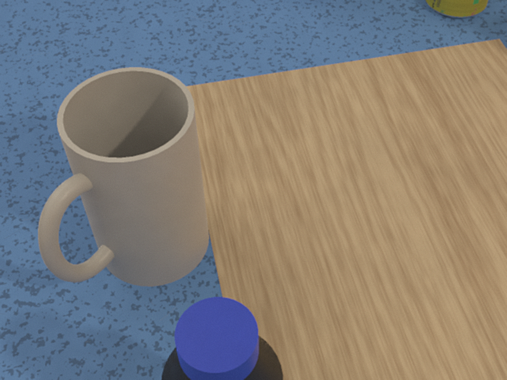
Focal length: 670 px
The picture puts the spot at (77, 101) at a depth of 353 mm.
The spot at (246, 324) and the mug located at (131, 192) sit about 121 mm from each other.
Looking at the mug located at (131, 192) and the spot at (27, 101), what sits nearer the lens is the mug located at (131, 192).
The spot at (173, 279) and the spot at (77, 101) sit about 122 mm from each other.
Seen from the camera, the spot at (173, 279) lies further off than the spot at (227, 317) by about 161 mm.
Between the spot at (291, 24) and the spot at (246, 324), the more distant from the lens is the spot at (291, 24).
